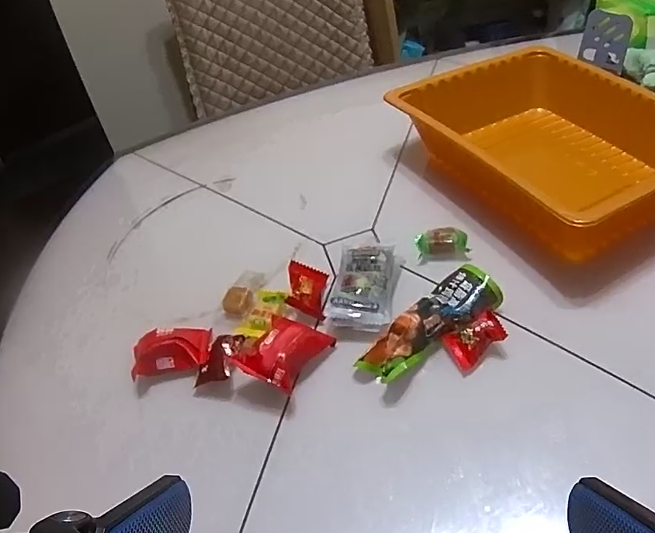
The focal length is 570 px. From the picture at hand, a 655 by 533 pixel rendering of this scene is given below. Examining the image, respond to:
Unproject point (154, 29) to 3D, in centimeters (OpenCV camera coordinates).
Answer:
(-46.6, -64.2, 142.4)

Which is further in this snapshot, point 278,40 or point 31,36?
point 31,36

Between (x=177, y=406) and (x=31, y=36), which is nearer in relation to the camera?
(x=177, y=406)

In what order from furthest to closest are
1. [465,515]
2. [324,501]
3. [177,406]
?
1. [177,406]
2. [324,501]
3. [465,515]

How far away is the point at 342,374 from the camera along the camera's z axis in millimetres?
398

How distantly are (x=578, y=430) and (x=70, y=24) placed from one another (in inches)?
60.23

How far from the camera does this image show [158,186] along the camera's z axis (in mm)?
665

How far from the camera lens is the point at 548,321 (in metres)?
0.390

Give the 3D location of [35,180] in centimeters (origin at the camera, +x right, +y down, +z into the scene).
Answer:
(-144.3, -45.8, 260.4)

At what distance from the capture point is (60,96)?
2803 mm

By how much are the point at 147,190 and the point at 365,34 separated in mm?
822

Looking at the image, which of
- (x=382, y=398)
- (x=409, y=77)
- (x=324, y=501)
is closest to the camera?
(x=324, y=501)

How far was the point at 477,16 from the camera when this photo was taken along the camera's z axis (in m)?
1.509

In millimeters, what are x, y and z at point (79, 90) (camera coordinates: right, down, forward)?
(-1309, -953, 2784)

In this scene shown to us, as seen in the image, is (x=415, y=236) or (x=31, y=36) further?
(x=31, y=36)

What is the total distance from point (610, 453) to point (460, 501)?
0.096 m

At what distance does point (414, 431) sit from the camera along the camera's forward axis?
350 mm

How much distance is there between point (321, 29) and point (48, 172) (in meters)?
1.914

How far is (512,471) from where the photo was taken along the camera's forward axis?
0.313m

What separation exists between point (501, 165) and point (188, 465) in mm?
315

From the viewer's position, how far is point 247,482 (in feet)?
1.144

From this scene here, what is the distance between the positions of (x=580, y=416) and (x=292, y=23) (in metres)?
1.155

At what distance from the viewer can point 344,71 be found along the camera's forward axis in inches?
52.45
